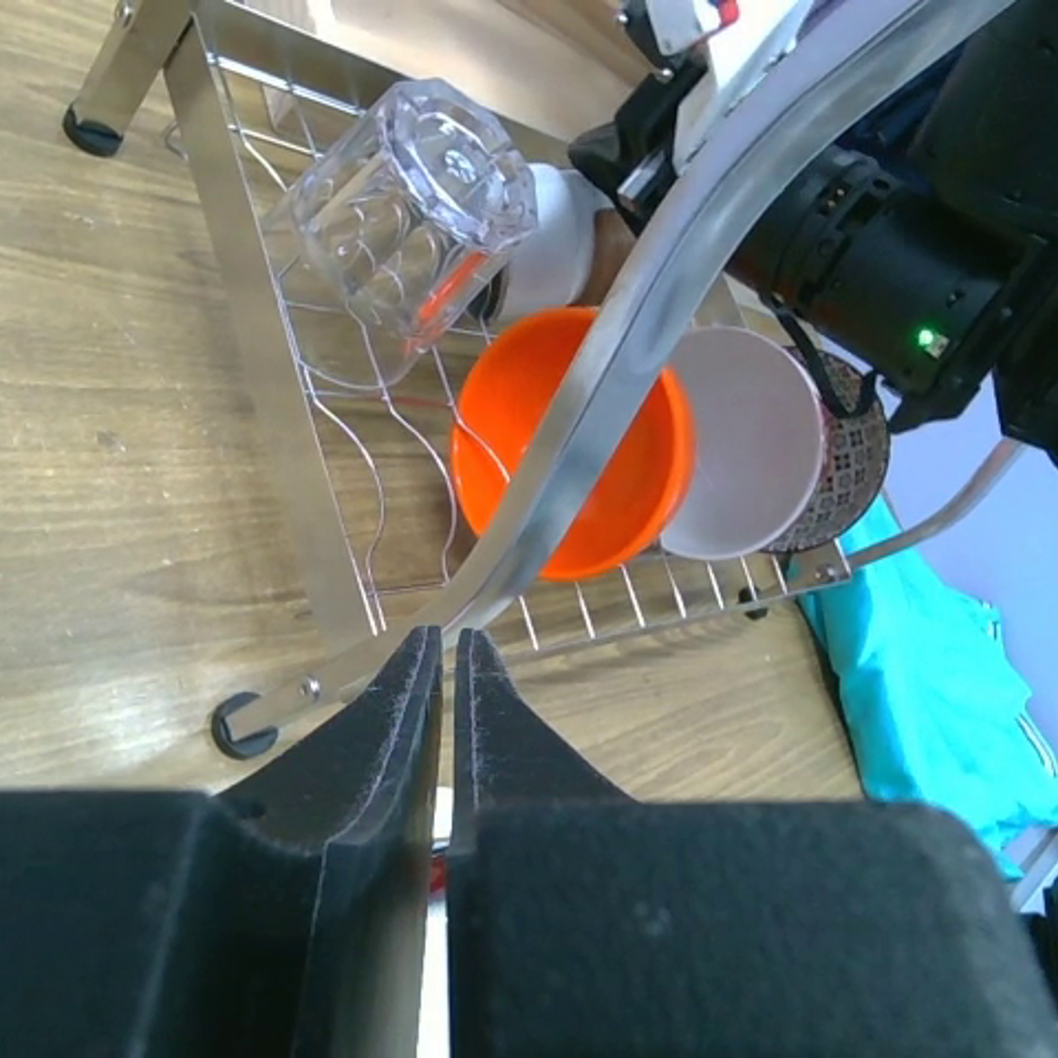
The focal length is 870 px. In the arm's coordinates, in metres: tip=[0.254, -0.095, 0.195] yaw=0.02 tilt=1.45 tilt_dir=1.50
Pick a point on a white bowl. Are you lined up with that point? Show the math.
White bowl: pixel (757, 408)
Spot straight below the gripper: (99, 832)
Error right in the image ≈ 0.207 m
Error up in the image ≈ 0.194 m
Image right, in the arm's axes = (cos(yaw), sin(yaw)) = (cos(0.02), sin(0.02)) = (1.000, 0.020)
Image up, in the arm's axes = (-sin(yaw), cos(yaw)) = (-0.020, 1.000)
Move = error right × image right + error up × image up = 0.207 × (1.000, 0.020) + 0.194 × (-0.020, 1.000) = (0.203, 0.198) m
New position = tip + move = (0.254, -0.095) + (0.203, 0.198) = (0.457, 0.103) m
Distance to move = √(0.203² + 0.198²) = 0.284 m
Lined up (within 0.02 m)? 0.284 ≥ 0.02, so no
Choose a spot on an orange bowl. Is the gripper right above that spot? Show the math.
Orange bowl: pixel (512, 384)
Spot straight below the gripper: (99, 832)
Error right in the image ≈ 0.113 m
Error up in the image ≈ 0.200 m
Image right, in the arm's axes = (cos(yaw), sin(yaw)) = (cos(0.02), sin(0.02)) = (1.000, 0.020)
Image up, in the arm's axes = (-sin(yaw), cos(yaw)) = (-0.020, 1.000)
Move = error right × image right + error up × image up = 0.113 × (1.000, 0.020) + 0.200 × (-0.020, 1.000) = (0.109, 0.202) m
New position = tip + move = (0.254, -0.095) + (0.109, 0.202) = (0.363, 0.107) m
Distance to move = √(0.109² + 0.202²) = 0.230 m
Lined up (within 0.02 m)? 0.230 ≥ 0.02, so no
